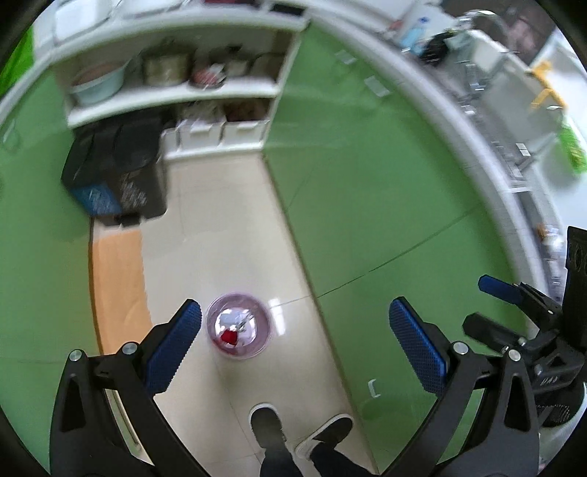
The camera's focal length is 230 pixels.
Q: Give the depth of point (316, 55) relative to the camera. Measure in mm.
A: 533
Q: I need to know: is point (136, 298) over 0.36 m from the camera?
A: Yes.
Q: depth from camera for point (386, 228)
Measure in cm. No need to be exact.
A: 49
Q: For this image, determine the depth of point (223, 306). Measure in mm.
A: 704
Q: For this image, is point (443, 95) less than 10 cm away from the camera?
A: No.
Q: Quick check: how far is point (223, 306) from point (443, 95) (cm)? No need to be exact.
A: 84
